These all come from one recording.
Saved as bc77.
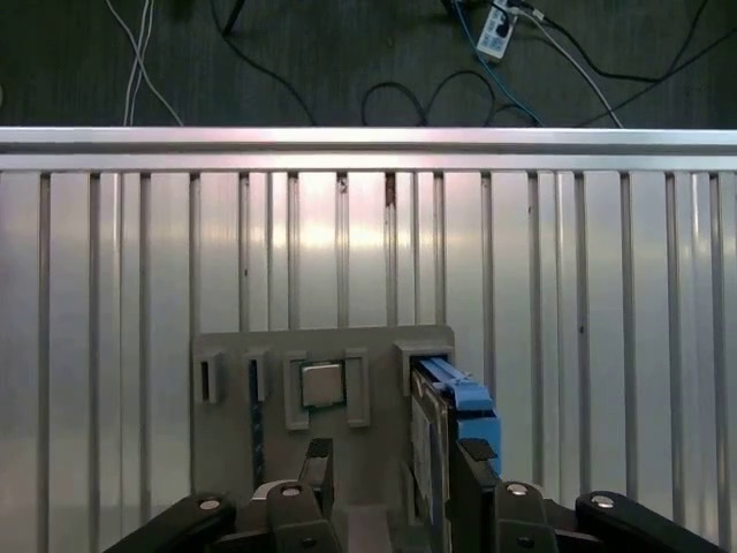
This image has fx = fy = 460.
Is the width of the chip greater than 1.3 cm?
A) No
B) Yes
B) Yes

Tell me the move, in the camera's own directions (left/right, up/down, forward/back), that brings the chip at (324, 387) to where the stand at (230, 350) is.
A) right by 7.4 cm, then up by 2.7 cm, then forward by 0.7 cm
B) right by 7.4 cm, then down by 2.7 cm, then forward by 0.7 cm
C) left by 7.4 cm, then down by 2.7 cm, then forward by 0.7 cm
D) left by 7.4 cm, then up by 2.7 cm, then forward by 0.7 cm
D) left by 7.4 cm, then up by 2.7 cm, then forward by 0.7 cm

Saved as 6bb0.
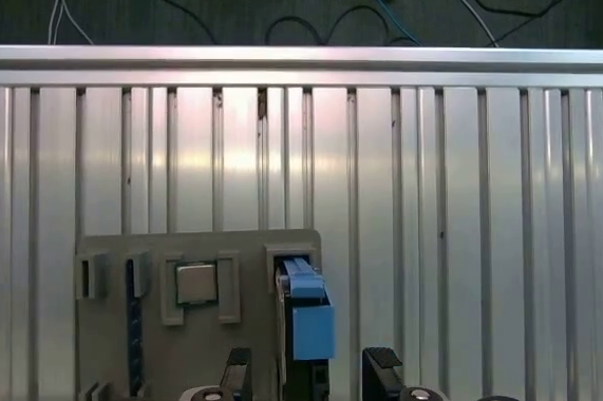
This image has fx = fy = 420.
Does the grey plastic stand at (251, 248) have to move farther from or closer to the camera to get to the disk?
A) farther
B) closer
B) closer

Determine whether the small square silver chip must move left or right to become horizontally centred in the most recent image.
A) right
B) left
A) right

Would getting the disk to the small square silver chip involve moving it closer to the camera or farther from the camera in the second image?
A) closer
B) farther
B) farther

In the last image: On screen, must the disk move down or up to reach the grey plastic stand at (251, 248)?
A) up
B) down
A) up

